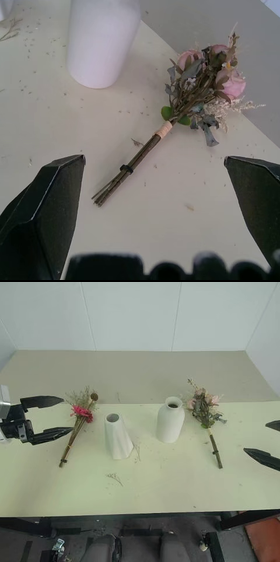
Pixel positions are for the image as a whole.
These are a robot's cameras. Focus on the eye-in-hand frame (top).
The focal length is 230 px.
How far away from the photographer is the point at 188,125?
0.35m

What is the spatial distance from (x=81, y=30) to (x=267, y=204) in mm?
243

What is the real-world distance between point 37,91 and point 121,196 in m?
0.17

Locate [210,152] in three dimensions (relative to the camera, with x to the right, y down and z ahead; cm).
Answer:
(10.7, 1.9, 34.9)

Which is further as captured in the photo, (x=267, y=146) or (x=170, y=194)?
(x=267, y=146)

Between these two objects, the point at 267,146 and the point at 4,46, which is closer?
the point at 4,46

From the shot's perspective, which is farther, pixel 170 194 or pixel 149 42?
pixel 149 42

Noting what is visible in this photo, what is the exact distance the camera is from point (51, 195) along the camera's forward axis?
0.07 m

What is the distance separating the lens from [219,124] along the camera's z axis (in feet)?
1.23

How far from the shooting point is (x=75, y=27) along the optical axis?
25.0cm

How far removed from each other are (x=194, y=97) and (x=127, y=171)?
139 millimetres

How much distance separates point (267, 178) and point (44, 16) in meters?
0.38

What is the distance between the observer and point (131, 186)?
0.28 m

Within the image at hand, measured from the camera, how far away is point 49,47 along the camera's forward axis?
1.057 ft

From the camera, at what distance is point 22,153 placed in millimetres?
247

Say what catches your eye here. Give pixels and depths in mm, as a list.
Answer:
- rose bouquet (186, 110): 317 mm

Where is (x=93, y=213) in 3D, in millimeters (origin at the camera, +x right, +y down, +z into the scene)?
(-51, 79, 249)

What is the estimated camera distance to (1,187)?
226 mm
